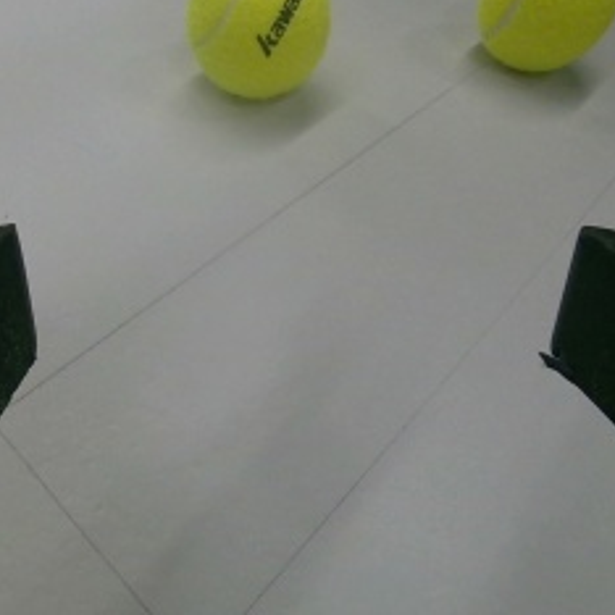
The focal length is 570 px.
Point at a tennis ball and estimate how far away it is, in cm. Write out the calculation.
Pixel: (258, 24)
Edges: (190, 42), (324, 42)
Size in the image = 324 - 190 = 134 px
Physical size ~ 5.9 cm
Distance = focal length * physical size / size in the image = 570 * 5.9 / 134 = 25.1 cm
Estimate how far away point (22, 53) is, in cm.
29.1
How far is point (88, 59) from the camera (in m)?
0.29
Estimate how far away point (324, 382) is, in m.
0.19
